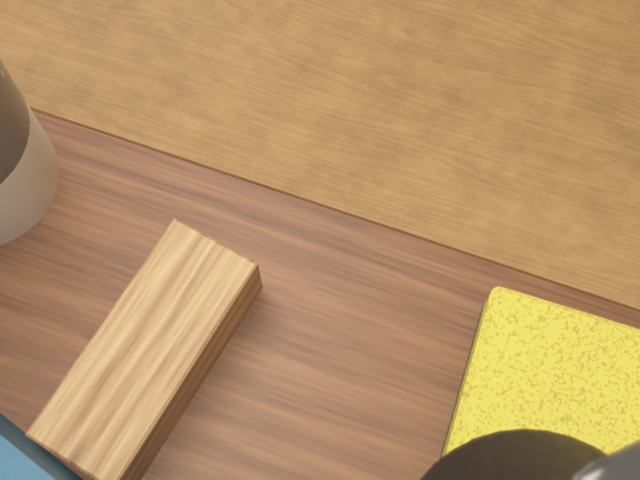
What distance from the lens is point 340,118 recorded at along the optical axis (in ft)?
3.479

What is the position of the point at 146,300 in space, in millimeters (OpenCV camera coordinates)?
(-60, 21, 324)

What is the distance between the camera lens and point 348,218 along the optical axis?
0.366 m

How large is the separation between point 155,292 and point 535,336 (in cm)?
13.3

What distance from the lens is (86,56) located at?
109.2 centimetres

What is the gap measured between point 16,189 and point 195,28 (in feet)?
2.626

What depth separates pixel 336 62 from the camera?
3.565 ft

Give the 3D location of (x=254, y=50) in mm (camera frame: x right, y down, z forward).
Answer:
(-77, -223, 1093)

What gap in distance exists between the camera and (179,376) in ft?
1.033

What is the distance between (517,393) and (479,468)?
0.468 ft

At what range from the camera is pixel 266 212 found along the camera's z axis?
1.205ft

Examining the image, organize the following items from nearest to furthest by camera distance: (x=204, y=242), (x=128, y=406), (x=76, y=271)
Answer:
(x=128, y=406) → (x=204, y=242) → (x=76, y=271)

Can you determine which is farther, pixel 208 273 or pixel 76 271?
pixel 76 271

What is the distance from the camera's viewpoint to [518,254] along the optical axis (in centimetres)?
100.0

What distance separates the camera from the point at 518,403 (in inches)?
12.42

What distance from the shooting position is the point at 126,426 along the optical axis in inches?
12.16

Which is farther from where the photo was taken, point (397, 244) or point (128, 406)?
point (397, 244)

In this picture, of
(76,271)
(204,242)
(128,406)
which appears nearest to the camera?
(128,406)

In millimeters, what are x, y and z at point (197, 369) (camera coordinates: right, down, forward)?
(-43, 45, 325)

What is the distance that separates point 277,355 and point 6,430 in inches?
3.97

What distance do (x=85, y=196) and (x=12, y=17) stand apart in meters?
0.829

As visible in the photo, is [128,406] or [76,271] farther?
[76,271]

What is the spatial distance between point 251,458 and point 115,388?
0.185 feet
